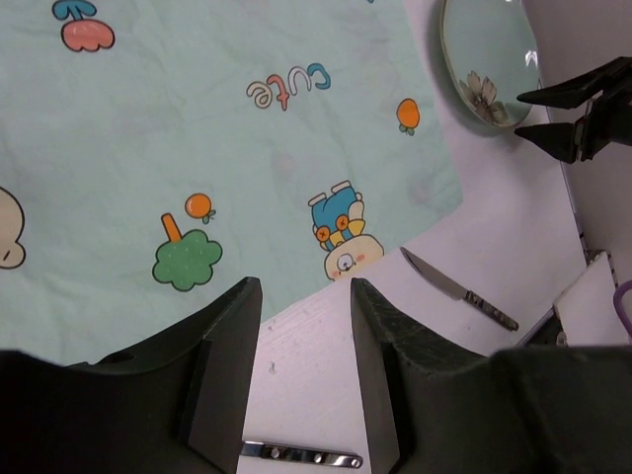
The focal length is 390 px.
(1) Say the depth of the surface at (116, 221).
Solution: The depth is 27.1 centimetres.
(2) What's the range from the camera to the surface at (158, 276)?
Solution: Roughly 28.6 centimetres.
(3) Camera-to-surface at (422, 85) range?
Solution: It's about 44.3 centimetres away.
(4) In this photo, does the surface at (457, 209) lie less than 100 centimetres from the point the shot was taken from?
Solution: yes
